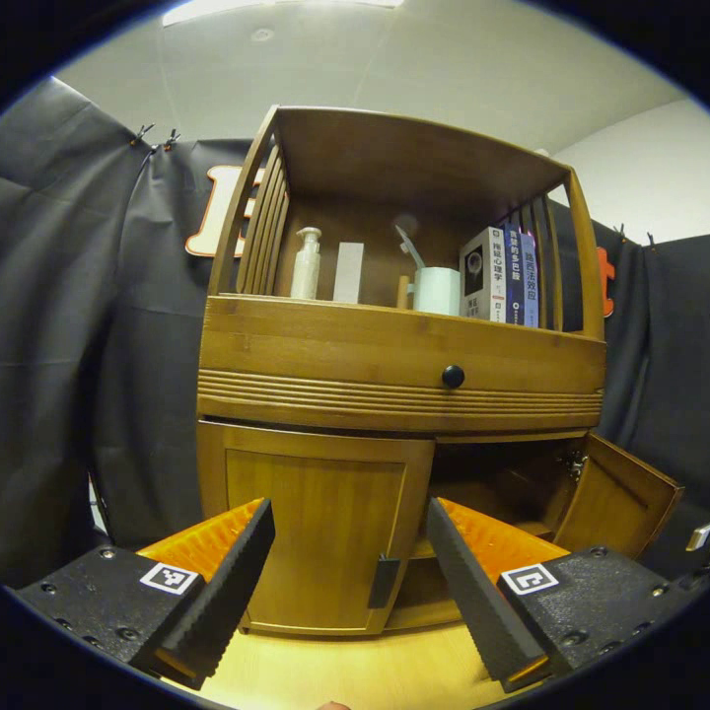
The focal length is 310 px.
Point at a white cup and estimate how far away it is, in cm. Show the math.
Location: (435, 287)
Endpoints: (408, 291), (460, 291)
Size in pixels = 460 - 408 = 52 px
Physical size ≈ 8.3 cm
Distance from the camera = focal length * physical size / size in pixels = 310 * 8.3 / 52 = 49.5 cm
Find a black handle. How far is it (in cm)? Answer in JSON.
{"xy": [387, 565], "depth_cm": 33.6}
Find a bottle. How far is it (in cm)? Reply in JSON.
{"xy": [308, 257], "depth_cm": 54.1}
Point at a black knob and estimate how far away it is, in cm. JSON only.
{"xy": [453, 376], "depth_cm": 32.1}
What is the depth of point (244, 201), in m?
0.356
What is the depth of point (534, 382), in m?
0.340
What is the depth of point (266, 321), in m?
0.315
